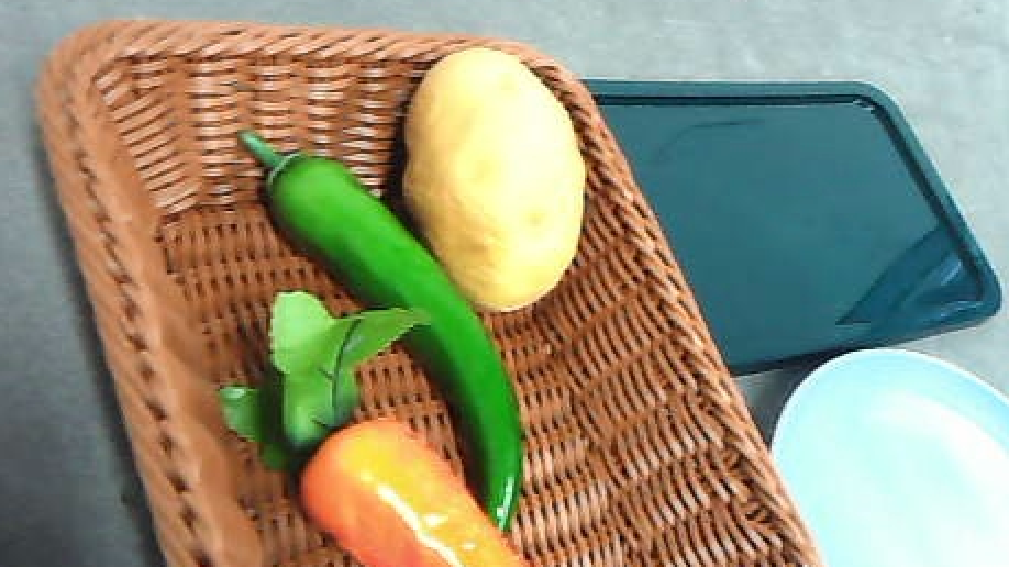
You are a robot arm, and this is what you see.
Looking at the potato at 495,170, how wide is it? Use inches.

2.6 in

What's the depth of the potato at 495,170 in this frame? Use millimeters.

336 mm

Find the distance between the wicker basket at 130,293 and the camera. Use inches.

10.6 in

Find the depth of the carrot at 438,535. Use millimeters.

295 mm

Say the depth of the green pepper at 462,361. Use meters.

0.338 m

